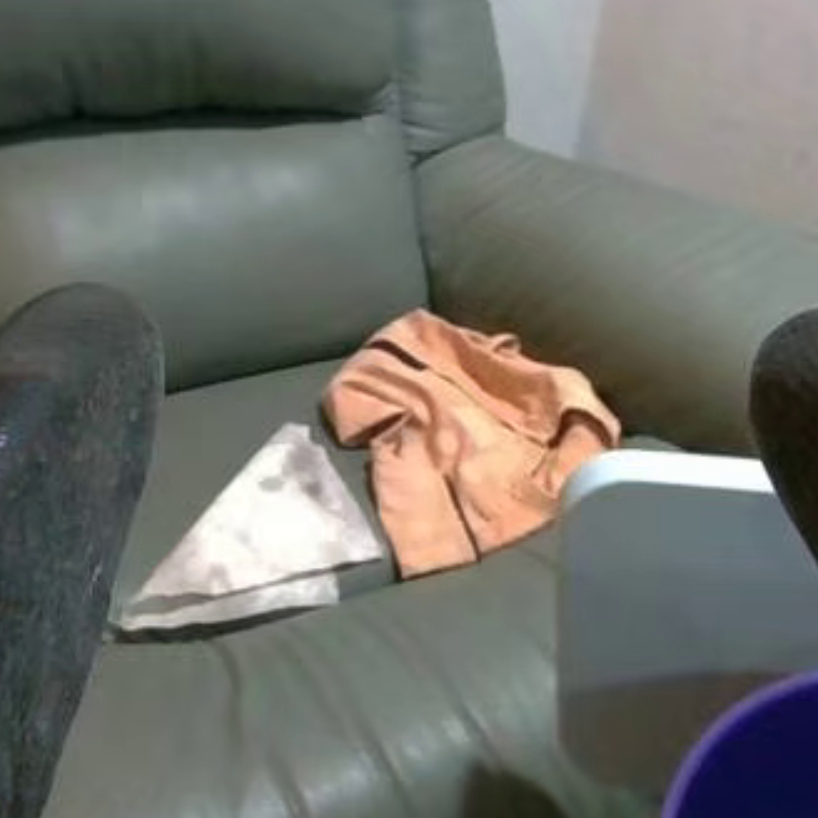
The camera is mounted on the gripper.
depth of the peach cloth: 85.2 cm
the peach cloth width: 19.9 cm
